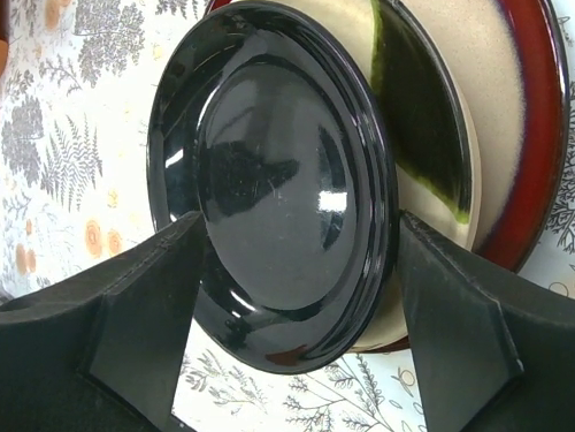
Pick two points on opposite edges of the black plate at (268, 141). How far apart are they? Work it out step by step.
Physical span ≈ 13.6 cm
Opposite edges: (273, 4), (273, 371)
Apparent span = 371 - 4 = 367 px
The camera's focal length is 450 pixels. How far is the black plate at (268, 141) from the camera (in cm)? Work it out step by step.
Distance from the camera = focal length · physical span / apparent span = 450 · 13.6 / 367 = 16.7 cm
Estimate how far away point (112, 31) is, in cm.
37.6
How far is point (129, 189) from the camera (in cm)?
36.5
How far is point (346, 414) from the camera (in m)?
0.227
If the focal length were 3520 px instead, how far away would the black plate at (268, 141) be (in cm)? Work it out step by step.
Distance from the camera = focal length · physical span / apparent span = 3520 · 13.6 / 367 = 130.4 cm
